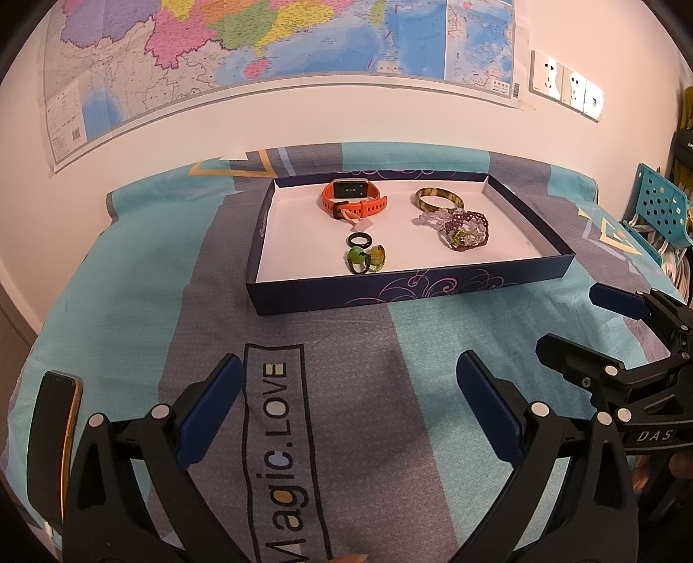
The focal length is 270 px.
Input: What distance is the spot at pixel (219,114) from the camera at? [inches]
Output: 12.1
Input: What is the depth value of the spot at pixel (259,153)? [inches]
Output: 13.7
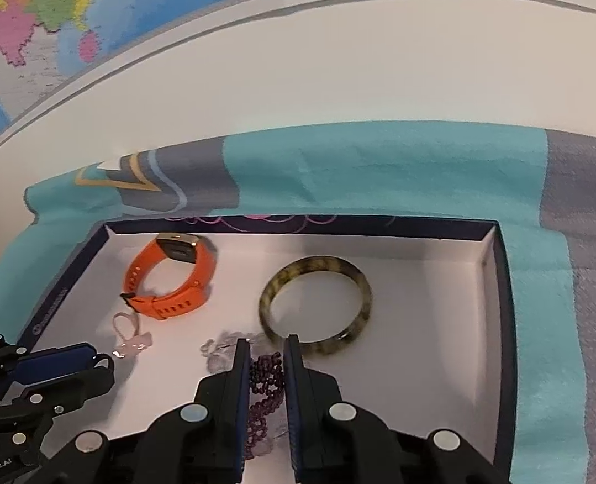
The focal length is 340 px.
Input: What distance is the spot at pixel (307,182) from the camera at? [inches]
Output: 10.5
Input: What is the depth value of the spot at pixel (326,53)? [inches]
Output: 8.3
